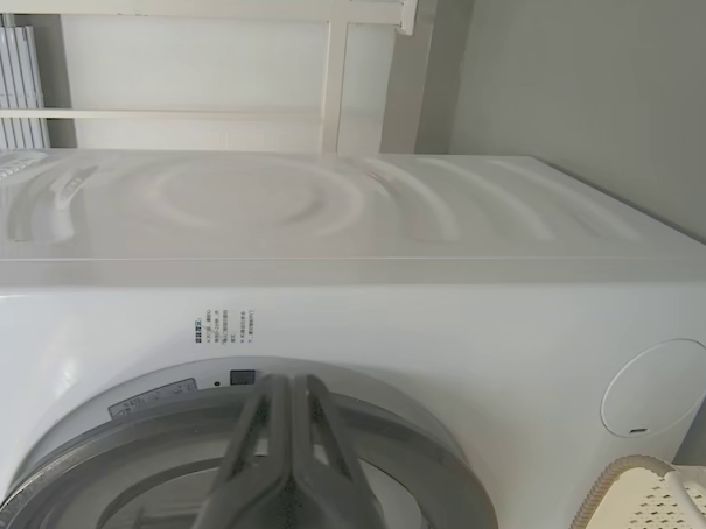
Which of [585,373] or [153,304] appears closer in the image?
[153,304]

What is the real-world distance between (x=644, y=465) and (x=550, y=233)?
23.0cm

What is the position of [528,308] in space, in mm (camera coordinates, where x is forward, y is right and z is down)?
(487, 138, 37)

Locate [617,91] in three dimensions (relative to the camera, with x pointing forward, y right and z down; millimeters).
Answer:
(768, 312, -204)

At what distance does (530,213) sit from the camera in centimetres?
66.0

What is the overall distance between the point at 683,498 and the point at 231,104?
1.177m

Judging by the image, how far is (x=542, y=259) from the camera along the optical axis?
531 mm

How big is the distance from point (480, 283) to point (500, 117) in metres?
0.668

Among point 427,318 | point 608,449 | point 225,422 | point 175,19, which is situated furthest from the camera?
point 175,19

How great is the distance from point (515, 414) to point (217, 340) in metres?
0.276

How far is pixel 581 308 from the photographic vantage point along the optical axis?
0.498 m

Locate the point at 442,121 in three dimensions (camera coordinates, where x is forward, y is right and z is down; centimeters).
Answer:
(124.9, 17.2, -28.5)

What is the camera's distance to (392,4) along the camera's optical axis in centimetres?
129.1

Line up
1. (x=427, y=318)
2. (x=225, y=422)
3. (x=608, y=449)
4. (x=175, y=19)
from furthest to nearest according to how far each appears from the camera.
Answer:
(x=175, y=19) > (x=608, y=449) > (x=427, y=318) > (x=225, y=422)

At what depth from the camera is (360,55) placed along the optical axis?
1.374 meters

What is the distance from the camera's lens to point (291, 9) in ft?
4.133

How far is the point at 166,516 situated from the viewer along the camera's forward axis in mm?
482

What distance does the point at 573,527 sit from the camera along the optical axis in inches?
22.24

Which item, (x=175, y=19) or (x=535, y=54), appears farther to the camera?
(x=175, y=19)

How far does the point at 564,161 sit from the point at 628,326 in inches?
16.20

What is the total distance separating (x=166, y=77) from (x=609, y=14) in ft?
2.913

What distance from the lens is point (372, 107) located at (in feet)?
4.673

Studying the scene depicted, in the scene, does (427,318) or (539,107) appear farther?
(539,107)
